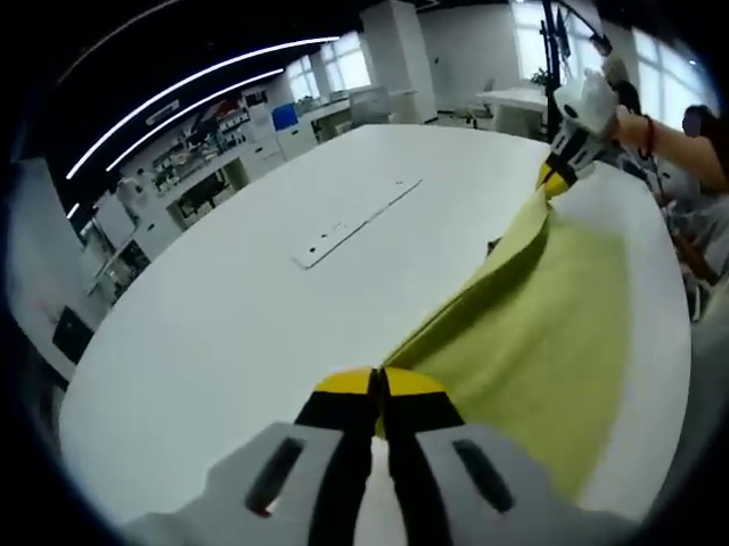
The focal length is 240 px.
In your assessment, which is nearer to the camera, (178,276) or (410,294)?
(410,294)

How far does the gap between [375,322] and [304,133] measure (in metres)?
2.337

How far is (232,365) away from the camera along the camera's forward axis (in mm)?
247

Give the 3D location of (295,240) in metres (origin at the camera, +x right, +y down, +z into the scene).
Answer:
(-0.139, -0.053, 0.404)

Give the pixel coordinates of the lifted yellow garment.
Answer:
[548,330]

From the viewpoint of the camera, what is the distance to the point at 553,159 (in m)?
0.254

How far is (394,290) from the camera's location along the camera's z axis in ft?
0.919

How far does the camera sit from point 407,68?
2.836 metres

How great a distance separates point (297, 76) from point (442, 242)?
21.848 ft

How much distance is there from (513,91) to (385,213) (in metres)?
2.879

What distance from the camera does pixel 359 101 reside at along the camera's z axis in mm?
2161

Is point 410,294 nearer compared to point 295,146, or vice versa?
point 410,294

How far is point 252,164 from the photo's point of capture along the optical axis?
70.75 inches

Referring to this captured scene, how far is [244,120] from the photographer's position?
443.4 cm

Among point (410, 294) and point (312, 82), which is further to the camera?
point (312, 82)

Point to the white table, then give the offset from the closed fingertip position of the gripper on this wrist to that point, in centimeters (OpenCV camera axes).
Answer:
(228, 330), offset (-20.7, 3.5, 16.7)

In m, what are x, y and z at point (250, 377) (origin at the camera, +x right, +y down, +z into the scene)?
(-0.145, 0.123, 0.233)

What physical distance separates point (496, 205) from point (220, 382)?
483 mm

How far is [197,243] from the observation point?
52.9 centimetres
